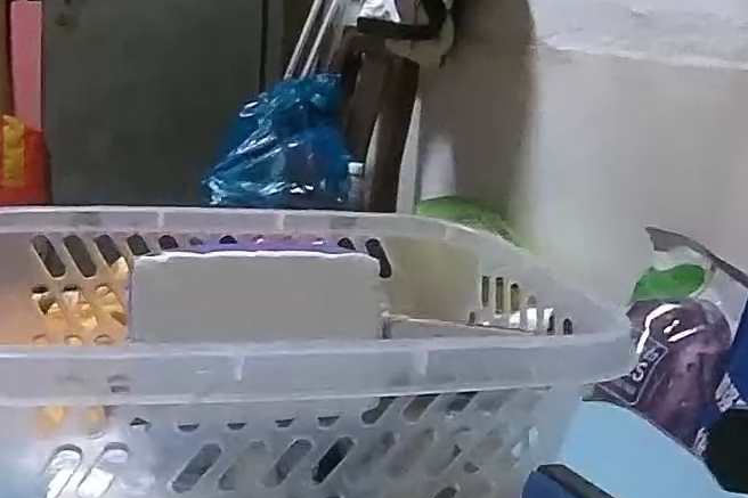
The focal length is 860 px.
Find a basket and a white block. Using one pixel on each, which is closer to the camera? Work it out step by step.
Basket: at (257, 356), depth ≈ 26.6 cm
White block: at (257, 295), depth ≈ 32.2 cm
Compare the depths: 26.6 < 32.2
Answer: basket
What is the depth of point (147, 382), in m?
0.26
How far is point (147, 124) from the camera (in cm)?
275.2
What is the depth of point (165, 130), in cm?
277.7
